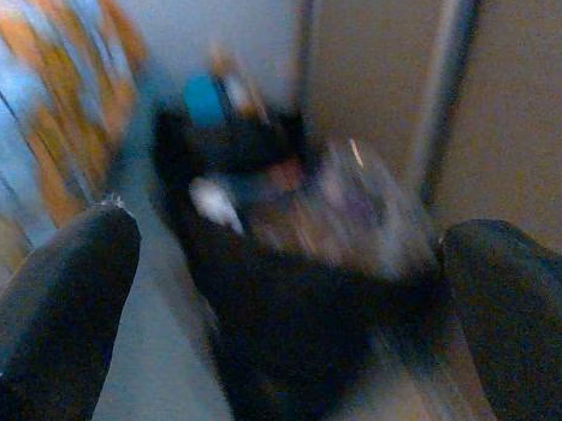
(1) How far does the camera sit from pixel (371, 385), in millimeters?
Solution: 953 millimeters.
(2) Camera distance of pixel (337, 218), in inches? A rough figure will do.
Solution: 33 inches.
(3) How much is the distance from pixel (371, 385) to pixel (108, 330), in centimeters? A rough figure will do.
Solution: 94 centimeters.
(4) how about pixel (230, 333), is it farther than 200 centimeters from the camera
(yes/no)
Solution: No.
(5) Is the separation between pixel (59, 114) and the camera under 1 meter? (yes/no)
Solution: Yes.
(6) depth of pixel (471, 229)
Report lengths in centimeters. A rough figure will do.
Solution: 10 centimeters.
